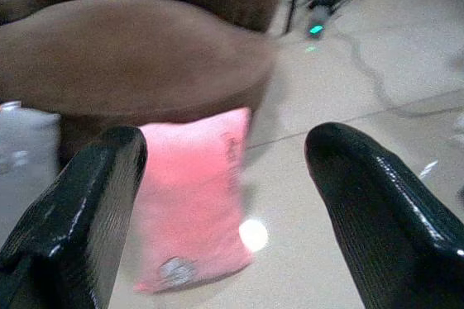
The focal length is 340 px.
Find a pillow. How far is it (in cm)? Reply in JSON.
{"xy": [187, 213], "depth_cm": 66.9}
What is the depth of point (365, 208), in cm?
7.3
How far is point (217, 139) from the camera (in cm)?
68.1
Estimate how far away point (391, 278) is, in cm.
6.6
